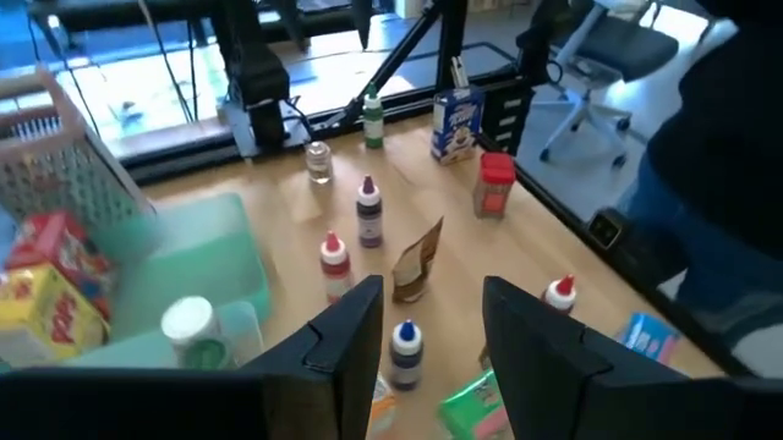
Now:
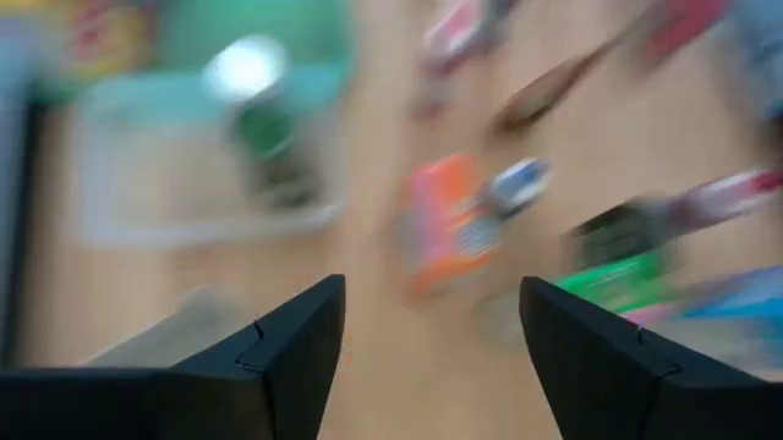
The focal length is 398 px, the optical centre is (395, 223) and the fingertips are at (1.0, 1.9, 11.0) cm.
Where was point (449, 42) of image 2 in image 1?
[335, 256]
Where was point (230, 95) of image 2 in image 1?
[177, 338]
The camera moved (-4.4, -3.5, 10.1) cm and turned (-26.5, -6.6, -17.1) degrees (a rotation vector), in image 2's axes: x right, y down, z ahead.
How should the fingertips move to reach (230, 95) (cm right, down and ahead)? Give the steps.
Same point in image 1: (177, 338)
Lens distortion: small
Without the rotation = (177, 338) rotated by (26.5, 6.6, 17.1) degrees = (236, 92)
Parallax in x = 236 − 230 = 6 px, too small to triangulate
Estimated depth ≈ 26.3 cm
Right of the camera ≈ -11.0 cm
Down from the camera ≈ -8.6 cm
From the fingertips = (right, down, depth) − fingertips = (-11.0, -8.6, 26.3) − (1.0, 1.9, 11.0) = (-12.0, -10.5, 15.3) cm
Would the fingertips close on that exact spot? no
